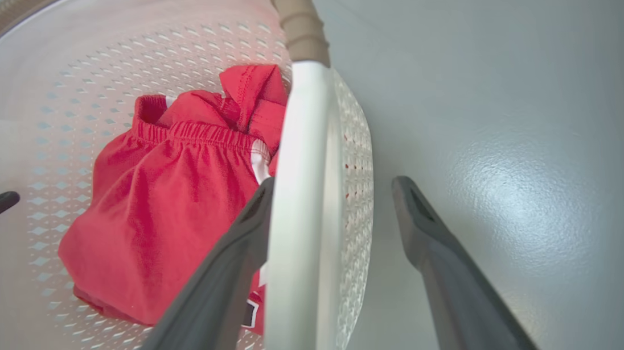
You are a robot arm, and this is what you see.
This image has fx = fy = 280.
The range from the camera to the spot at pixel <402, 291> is 7.5 inches.
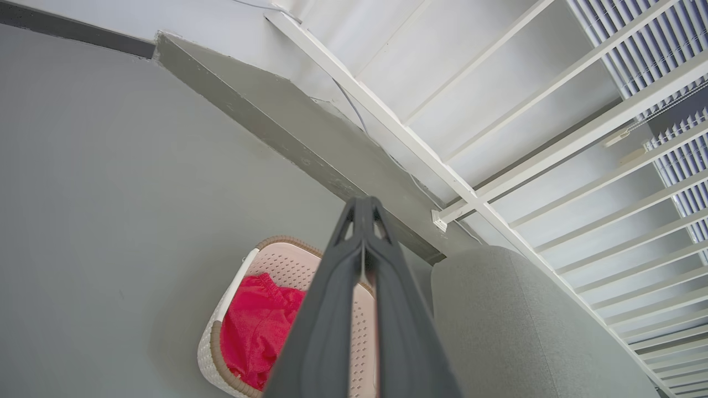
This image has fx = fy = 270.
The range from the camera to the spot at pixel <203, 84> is 26.7 inches.
